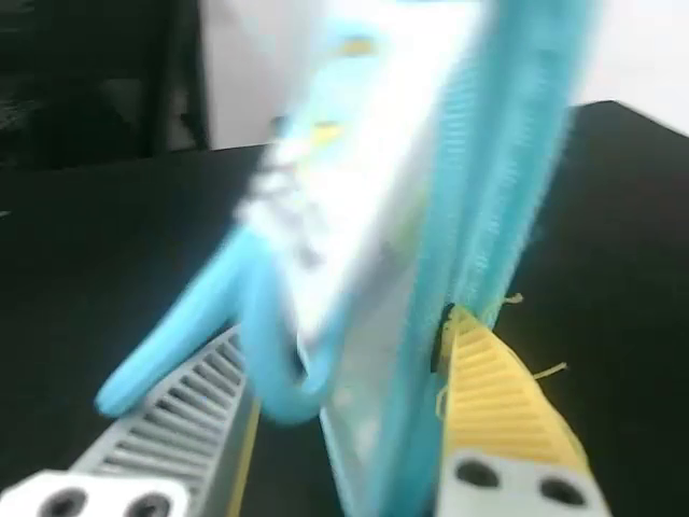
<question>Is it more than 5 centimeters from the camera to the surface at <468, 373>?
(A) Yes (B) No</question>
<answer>(A) Yes</answer>
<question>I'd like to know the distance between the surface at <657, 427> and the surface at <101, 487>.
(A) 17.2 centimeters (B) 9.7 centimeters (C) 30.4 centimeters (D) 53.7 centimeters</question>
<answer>(C) 30.4 centimeters</answer>
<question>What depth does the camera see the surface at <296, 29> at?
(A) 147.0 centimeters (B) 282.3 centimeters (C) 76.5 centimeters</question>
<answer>(A) 147.0 centimeters</answer>
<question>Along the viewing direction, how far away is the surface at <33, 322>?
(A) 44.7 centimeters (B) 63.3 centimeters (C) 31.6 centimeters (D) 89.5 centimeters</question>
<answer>(C) 31.6 centimeters</answer>
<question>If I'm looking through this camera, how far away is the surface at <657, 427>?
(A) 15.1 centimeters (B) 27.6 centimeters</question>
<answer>(B) 27.6 centimeters</answer>
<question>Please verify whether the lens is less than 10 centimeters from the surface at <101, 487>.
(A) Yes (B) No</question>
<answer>(A) Yes</answer>
